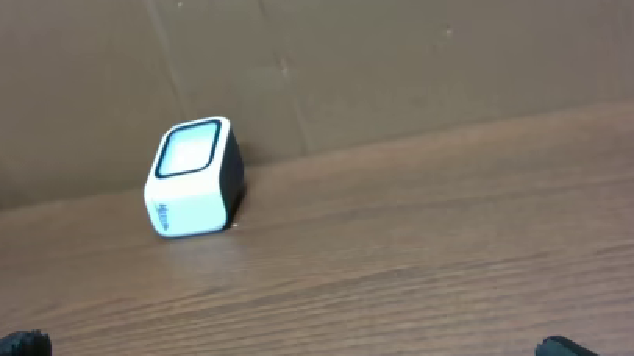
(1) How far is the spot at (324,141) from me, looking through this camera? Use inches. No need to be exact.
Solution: 25
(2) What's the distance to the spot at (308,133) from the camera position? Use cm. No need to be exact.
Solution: 65
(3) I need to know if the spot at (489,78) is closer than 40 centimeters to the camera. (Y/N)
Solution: N.
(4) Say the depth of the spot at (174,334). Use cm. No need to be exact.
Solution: 41
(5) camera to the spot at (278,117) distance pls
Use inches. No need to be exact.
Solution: 25
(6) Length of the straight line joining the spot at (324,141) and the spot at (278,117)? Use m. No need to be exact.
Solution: 0.06
